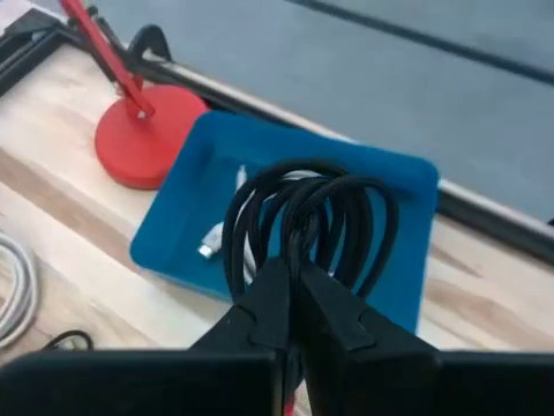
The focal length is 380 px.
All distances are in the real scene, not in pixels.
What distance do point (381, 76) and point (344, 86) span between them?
7.08 inches

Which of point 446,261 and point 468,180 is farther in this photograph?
point 468,180

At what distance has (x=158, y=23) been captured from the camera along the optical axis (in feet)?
6.486

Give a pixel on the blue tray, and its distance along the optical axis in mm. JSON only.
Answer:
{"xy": [416, 237], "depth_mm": 364}

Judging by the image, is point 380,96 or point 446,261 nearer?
point 446,261

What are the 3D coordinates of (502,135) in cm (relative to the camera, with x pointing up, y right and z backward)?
(29.5, 92.1, -157.4)

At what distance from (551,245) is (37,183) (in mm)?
582

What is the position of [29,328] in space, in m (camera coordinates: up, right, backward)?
(-0.123, -0.253, -0.366)

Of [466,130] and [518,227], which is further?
[466,130]

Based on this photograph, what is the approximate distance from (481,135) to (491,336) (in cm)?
143.4

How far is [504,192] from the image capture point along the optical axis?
1447mm

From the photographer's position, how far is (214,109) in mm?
494

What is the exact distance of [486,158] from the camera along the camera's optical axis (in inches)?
59.83

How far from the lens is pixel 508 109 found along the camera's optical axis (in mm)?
1640

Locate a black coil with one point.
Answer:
(313, 220)

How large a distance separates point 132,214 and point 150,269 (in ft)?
0.318

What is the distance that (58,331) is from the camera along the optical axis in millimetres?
364

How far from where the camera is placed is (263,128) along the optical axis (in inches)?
16.07

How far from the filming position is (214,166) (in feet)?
1.480
